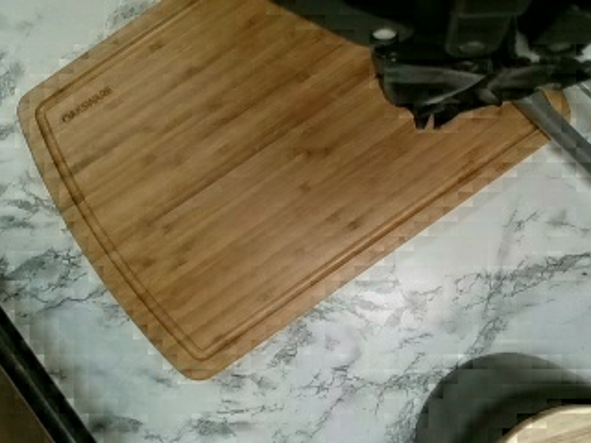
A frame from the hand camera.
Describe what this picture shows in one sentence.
A wooden cutting board with a groove around its edge lies on a marble-patterned counter, with a dark gripper at the top and a dark round object in the bottom right corner.
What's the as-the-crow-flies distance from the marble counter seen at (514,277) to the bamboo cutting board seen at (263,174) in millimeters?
235
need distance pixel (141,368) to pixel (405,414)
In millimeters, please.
230
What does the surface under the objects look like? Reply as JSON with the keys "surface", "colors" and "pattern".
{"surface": "counter", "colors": ["white", "grey"], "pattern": "marble veins"}
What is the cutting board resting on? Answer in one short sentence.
The cutting board is on a marble-patterned counter.
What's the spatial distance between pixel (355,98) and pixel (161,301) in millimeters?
239
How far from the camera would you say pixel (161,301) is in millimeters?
493
